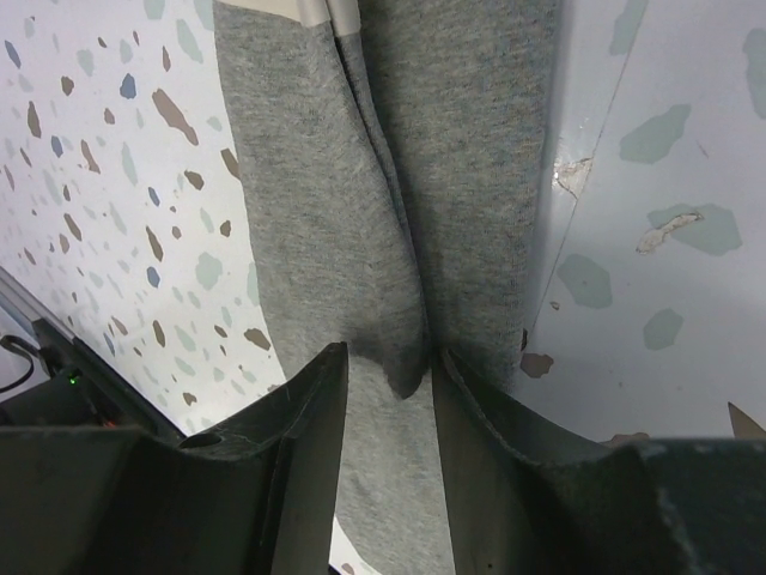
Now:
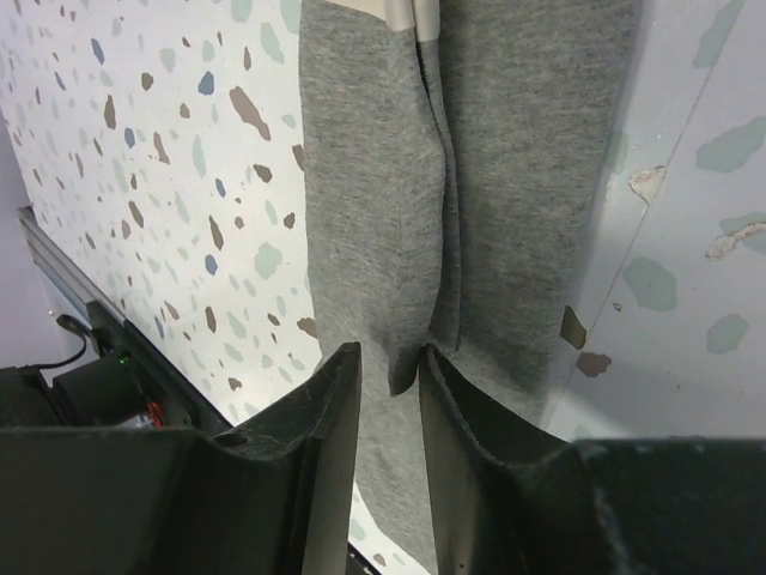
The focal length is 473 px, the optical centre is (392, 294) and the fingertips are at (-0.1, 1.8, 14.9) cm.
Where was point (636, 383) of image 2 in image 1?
[579, 383]
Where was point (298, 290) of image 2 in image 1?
[242, 300]
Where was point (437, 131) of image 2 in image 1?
[369, 138]
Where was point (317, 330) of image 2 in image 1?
[269, 340]
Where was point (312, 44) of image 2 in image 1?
[230, 56]
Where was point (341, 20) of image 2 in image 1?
[254, 26]
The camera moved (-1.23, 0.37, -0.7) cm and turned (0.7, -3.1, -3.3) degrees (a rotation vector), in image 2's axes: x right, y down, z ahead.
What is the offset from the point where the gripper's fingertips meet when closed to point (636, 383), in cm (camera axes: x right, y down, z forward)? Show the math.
Same point in image 1: (579, 383)
Lens distortion: small
Without the rotation = (579, 383) rotated by (-0.7, 3.1, 3.3) degrees = (604, 403)
Parallax in x = 604 - 636 = -32 px
Pixels from centre = 604 - 392 = 212 px
Depth = (focal length × move right - pixels from centre × move ahead) / parallax = (473 × (-1.23) - 212 × (-0.7)) / (-32) = (-581.79 - (-148.4)) / (-32) = -433.39 / (-32) = 13.5 cm
Right of the camera = (x - centre x) × depth / focal length = (636 - 392) × 13.5 / 473 = 7.0 cm
Down from the camera = (y - centre y) × depth / focal length = (383 - 294) × 13.5 / 473 = 2.5 cm
From the fingertips = (right, down, depth) - fingertips = (7.0, 2.5, 13.5) - (-0.1, 1.8, 14.9) = (7.1, 0.7, -1.4) cm
Between the fingers? no
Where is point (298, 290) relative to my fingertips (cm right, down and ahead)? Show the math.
Same point in image 1: (242, 300)
Lens distortion: small
Without the rotation = (242, 300) rotated by (-0.7, 3.1, 3.3) degrees = (269, 298)
Parallax in x = 269 - 298 = -29 px
Pixels from centre = 269 - 392 = -123 px
Depth = (focal length × move right - pixels from centre × move ahead) / parallax = (473 × (-1.23) - (-123) × (-0.7)) / (-29) = (-581.79 - 86.1) / (-29) = -667.89 / (-29) = 23.0 cm
Right of the camera = (x - centre x) × depth / focal length = (298 - 392) × 23.0 / 473 = -4.6 cm
Down from the camera = (y - centre y) × depth / focal length = (290 - 294) × 23.0 / 473 = -0.2 cm
From the fingertips = (right, down, depth) - fingertips = (-4.6, -0.2, 23.0) - (-0.1, 1.8, 14.9) = (-4.5, -2.0, 8.1) cm
Between the fingers? no
